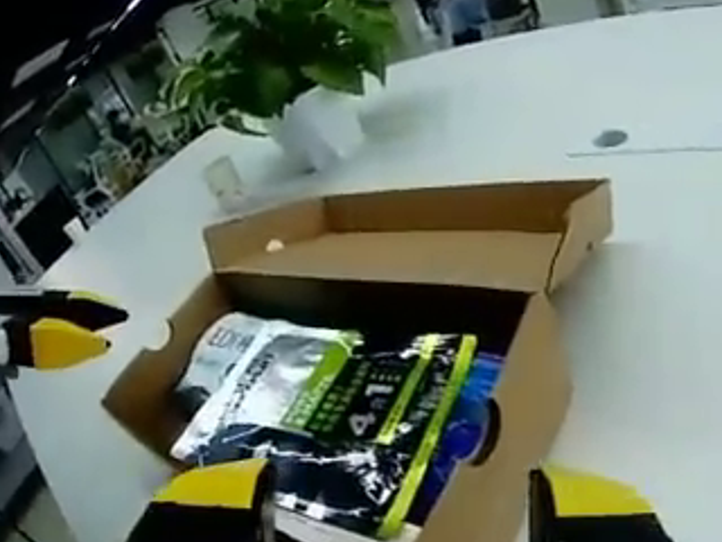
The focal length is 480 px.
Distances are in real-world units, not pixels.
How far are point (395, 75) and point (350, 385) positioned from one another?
1001 millimetres

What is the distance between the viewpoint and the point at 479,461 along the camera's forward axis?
17.1 centimetres

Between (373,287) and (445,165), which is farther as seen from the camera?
(445,165)

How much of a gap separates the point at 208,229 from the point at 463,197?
0.739ft

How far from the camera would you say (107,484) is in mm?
380

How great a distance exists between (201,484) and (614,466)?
209mm

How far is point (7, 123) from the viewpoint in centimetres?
479.1

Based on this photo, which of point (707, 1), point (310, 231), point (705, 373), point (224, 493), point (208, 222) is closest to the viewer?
point (224, 493)

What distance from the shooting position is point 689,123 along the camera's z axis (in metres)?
0.40

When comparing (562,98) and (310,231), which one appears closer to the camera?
(310,231)

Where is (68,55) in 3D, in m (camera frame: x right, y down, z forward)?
(-3.971, -2.774, 5.006)

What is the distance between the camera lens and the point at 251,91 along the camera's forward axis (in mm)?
659

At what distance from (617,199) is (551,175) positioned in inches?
3.57

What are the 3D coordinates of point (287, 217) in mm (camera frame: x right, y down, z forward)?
(-74, -53, 473)

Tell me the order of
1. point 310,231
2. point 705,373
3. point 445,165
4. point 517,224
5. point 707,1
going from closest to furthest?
point 705,373, point 517,224, point 310,231, point 445,165, point 707,1

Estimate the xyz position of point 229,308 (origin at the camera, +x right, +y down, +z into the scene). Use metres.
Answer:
(-0.117, 0.034, 0.411)

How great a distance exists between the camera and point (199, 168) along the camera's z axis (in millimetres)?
1274

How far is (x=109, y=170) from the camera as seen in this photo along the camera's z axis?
14.804 ft

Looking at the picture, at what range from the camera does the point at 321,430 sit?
9.37 inches

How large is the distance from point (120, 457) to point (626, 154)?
1.926 ft

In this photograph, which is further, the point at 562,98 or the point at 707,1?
the point at 707,1

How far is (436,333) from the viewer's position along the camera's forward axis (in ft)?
0.89

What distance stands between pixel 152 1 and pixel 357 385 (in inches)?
268.61
